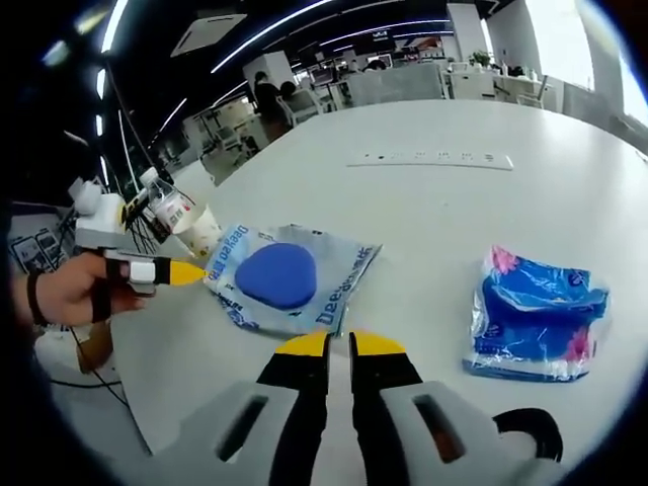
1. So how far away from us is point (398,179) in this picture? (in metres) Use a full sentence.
The camera is separated from point (398,179) by 0.313 metres.
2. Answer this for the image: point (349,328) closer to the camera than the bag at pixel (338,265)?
Yes
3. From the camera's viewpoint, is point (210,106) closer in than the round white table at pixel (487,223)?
No
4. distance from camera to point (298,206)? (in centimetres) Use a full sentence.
Looking through the camera, point (298,206) is about 34.6 centimetres away.
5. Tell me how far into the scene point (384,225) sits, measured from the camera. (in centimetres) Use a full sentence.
The estimated depth of point (384,225) from the camera is 25.0 centimetres.
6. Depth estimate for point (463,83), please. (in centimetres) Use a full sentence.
From the lens, point (463,83) is about 182.0 centimetres away.
